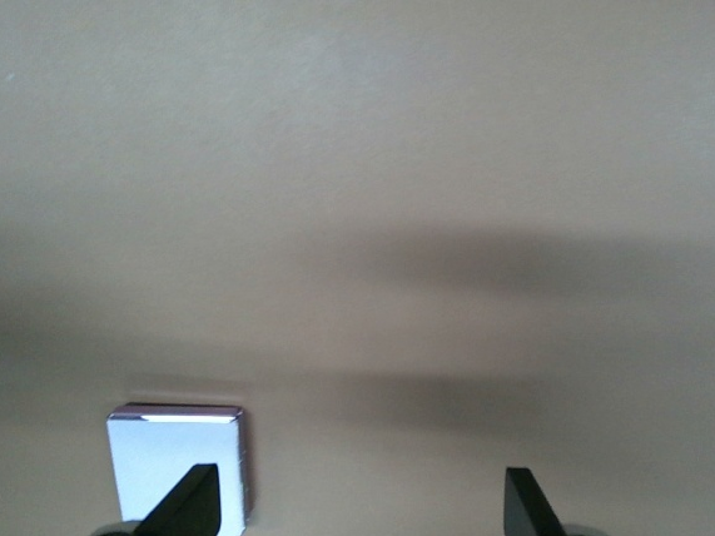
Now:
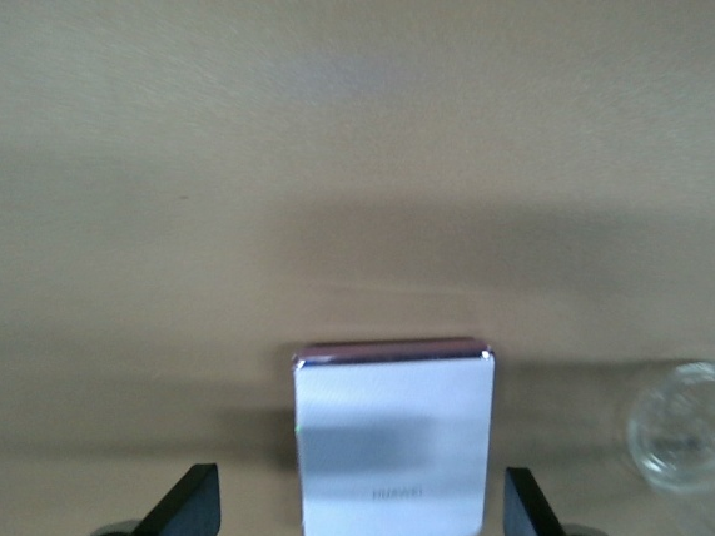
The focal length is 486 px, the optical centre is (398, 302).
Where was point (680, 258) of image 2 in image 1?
out of view
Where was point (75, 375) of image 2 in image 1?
[696, 199]
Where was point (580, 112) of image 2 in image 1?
out of view
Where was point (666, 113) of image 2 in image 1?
out of view
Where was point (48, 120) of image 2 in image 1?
out of view
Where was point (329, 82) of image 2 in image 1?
out of view
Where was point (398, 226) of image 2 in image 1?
out of view
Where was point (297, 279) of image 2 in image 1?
out of view
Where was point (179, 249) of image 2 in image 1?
out of view
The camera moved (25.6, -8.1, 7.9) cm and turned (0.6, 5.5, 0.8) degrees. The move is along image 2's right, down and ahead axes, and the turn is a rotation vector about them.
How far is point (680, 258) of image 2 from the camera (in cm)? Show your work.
Same point in image 1: out of view, so can't triangulate
Depth by eye ≈ 19.4 cm
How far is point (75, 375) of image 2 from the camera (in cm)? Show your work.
Same point in image 1: (696, 199)
Lens distortion: small
Without the rotation = (696, 199) rotated by (-0.6, -5.5, -0.8) degrees = (633, 206)
Parallax in x = 633 − 75 = 558 px
Pixels from centre = 633 − 398 = 235 px
Depth = (focal length × move right − pixels from centre × move ahead) ÷ parallax = (486 × 25.6 − 235 × 7.9) ÷ 558 = (12441.6 − 1856.5) ÷ 558 = 10585.1 ÷ 558 = 19.0 cm
